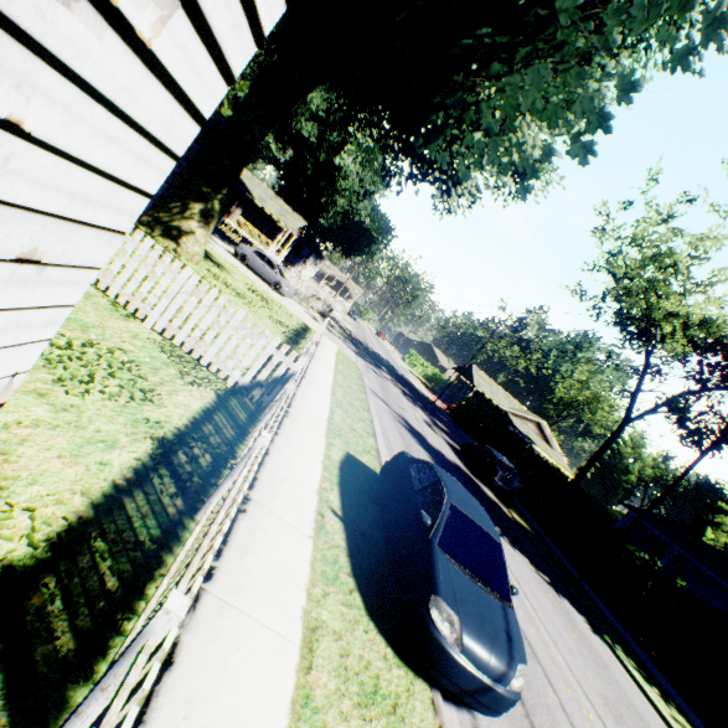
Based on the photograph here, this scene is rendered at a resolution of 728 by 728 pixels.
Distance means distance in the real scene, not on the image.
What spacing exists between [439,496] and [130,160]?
6.37m

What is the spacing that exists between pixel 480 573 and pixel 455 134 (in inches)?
528

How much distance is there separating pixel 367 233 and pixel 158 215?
35826 mm

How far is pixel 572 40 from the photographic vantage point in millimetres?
7800

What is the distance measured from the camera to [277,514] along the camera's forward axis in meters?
5.65

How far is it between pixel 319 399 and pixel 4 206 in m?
10.9

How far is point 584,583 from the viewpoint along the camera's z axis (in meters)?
16.8

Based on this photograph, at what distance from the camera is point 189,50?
5.11 ft

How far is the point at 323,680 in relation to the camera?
152 inches

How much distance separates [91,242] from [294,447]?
652 centimetres

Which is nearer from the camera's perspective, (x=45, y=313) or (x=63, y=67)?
(x=63, y=67)

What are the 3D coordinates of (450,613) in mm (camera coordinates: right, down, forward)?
(1078, 3094, 4906)

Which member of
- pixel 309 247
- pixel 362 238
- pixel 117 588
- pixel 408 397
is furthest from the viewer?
pixel 309 247

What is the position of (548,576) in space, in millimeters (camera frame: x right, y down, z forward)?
(6581, 7553, 14066)

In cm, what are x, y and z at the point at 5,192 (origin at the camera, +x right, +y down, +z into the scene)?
(-117, -56, 130)

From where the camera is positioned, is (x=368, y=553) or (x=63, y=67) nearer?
(x=63, y=67)

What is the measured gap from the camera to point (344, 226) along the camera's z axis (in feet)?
173

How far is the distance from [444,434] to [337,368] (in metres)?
11.2

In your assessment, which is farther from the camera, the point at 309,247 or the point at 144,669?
the point at 309,247

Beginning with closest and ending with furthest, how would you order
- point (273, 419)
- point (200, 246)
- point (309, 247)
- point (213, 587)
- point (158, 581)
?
point (158, 581) < point (213, 587) < point (273, 419) < point (200, 246) < point (309, 247)

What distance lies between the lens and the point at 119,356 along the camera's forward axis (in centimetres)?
632

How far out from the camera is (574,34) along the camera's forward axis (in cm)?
770

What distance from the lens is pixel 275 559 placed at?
4.83 m
